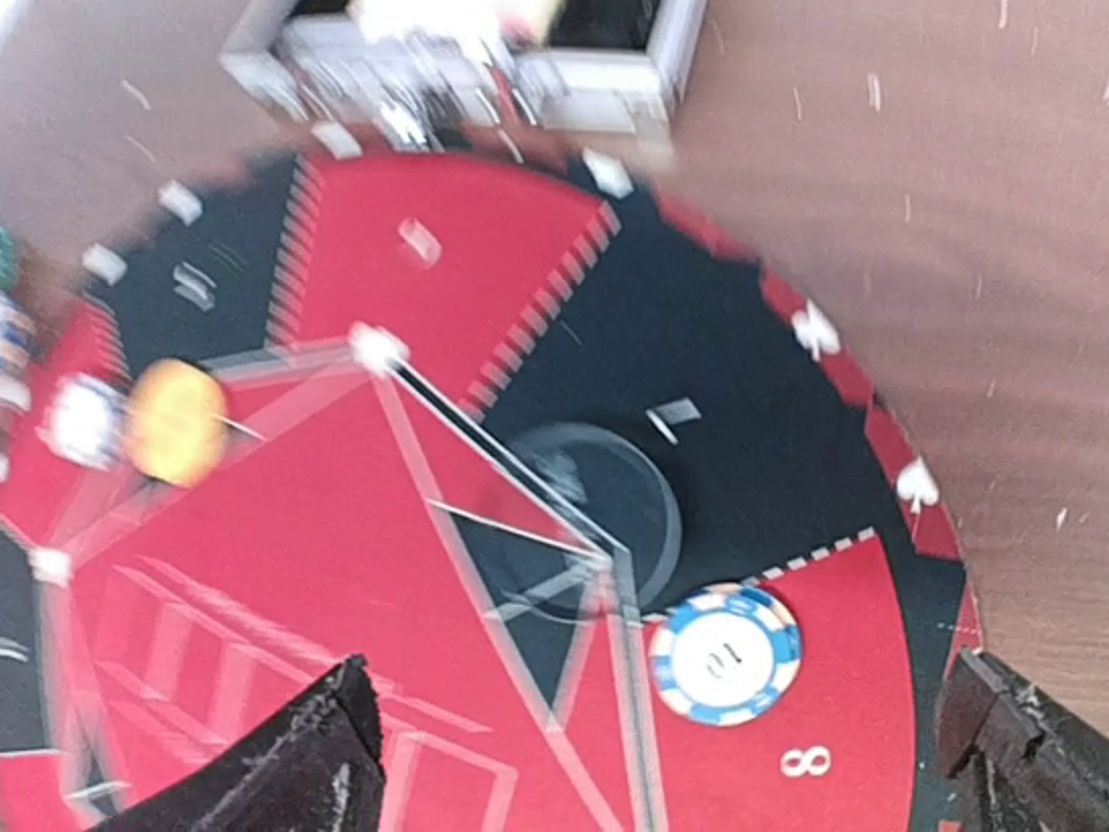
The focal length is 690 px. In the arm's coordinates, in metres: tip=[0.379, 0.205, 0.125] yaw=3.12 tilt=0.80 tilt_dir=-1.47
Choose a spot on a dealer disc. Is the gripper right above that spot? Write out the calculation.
Dealer disc: pixel (728, 654)
Spot straight below the gripper: (709, 655)
Gap right in the image ≈ 0.005 m
Gap up in the image ≈ 0.000 m
Image right, in the arm's axes = (cos(yaw), sin(yaw)) = (cos(3.12), sin(3.12)) = (-1.000, 0.022)
Image up, in the arm's axes = (-sin(yaw), cos(yaw)) = (-0.022, -1.000)
Move = gap right × image right + gap up × image up = 0.005 × (-1.000, 0.022) + 0.000 × (-0.022, -1.000) = (-0.005, 0.000) m
Goal = tip + move = (0.379, 0.205) + (-0.005, 0.000) = (0.374, 0.205) m
Distance to move = √((-0.005)² + 0.000²) = 0.005 m
Lined up (within 0.02 m)? 0.005 < 0.02, so yes
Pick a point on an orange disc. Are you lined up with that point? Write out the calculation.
Orange disc: pixel (177, 431)
Spot straight below the gripper: (709, 655)
Gap right in the image ≈ -0.215 m
Gap up in the image ≈ 0.072 m
Image right, in the arm's axes = (cos(yaw), sin(yaw)) = (cos(3.12), sin(3.12)) = (-1.000, 0.022)
Image up, in the arm's axes = (-sin(yaw), cos(yaw)) = (-0.022, -1.000)
Move = gap right × image right + gap up × image up = -0.215 × (-1.000, 0.022) + 0.072 × (-0.022, -1.000) = (0.213, -0.077) m
Goal = tip + move = (0.379, 0.205) + (0.213, -0.077) = (0.592, 0.128) m
Distance to move = √(0.213² + (-0.077)²) = 0.226 m
Lined up (within 0.02 m)? 0.226 ≥ 0.02, so no
